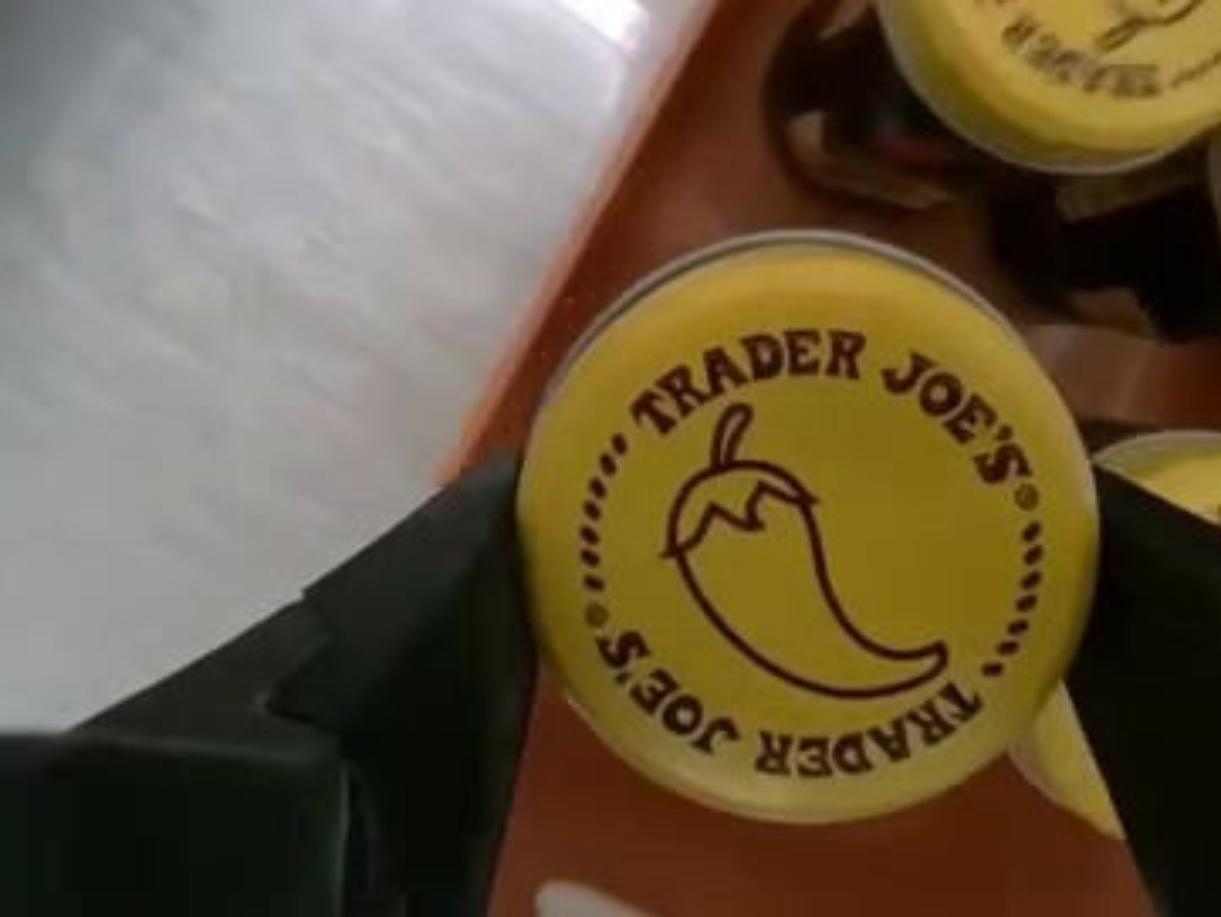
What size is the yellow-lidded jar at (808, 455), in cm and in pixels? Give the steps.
Actual size ~ 4.7 cm
Opposite edges: (808, 231), (808, 823)
Size in the image = 823 - 231 = 592 px
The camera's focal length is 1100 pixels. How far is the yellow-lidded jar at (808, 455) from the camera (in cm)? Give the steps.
Depth = focal length * actual size / size in the image = 1100 * 4.7 / 592 = 8.7 cm
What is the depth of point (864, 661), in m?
0.086
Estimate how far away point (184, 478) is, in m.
0.223
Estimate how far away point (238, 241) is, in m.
0.223
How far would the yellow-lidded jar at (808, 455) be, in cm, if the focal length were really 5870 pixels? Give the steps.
Depth = focal length * actual size / size in the image = 5870 * 4.7 / 592 = 46.6 cm
